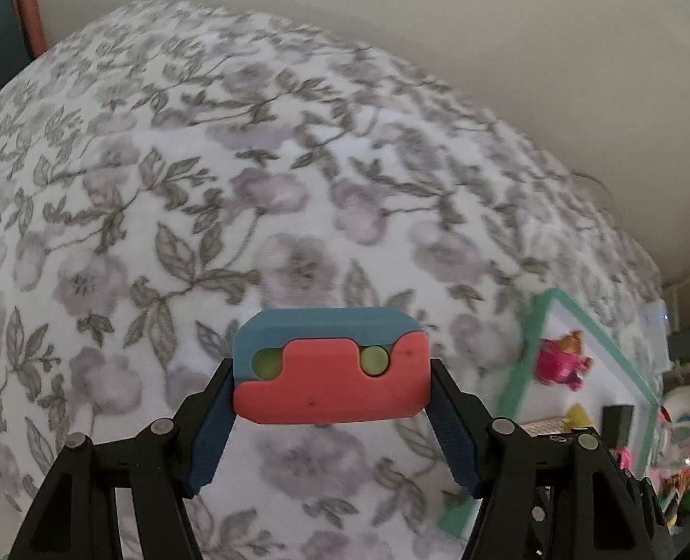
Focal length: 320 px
What's the camera depth reading for the floral cloth near <135, 218> in centimetres? Digits only.
20.9
Can you tell how far the spot at <395, 80> is from the camera in centimetres? Digits only.
35.3
Now determine: the spot at <139, 361> or the spot at <136, 186>, which is farther from the camera?
spot at <136, 186>
how far apart the floral cloth near <135, 218> and the spot at <136, 186>
[centimetres] Digits only.
3.3
Who's closer to the camera, the spot at <542, 62> or the spot at <72, 391>?
spot at <72, 391>
Give the 3D distance separating the spot at <393, 492> and the spot at <139, 361>. [centimetres] Digits only.
19.8
